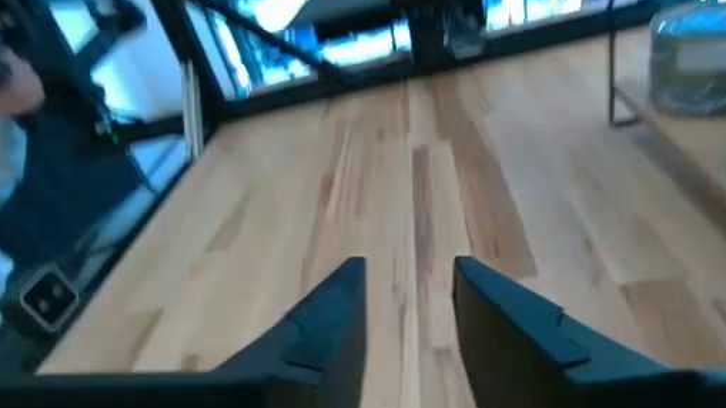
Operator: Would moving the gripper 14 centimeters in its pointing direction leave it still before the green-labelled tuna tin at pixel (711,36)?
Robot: Yes.
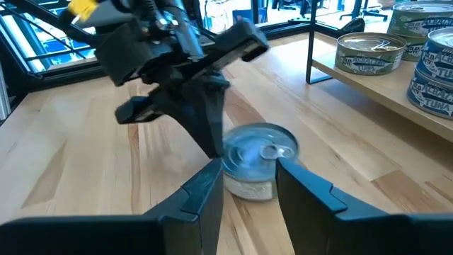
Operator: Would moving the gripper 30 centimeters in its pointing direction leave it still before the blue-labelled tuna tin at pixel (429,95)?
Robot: No.
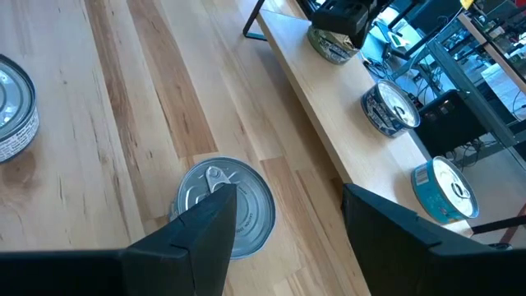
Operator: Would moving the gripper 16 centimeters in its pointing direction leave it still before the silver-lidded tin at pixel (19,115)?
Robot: No.
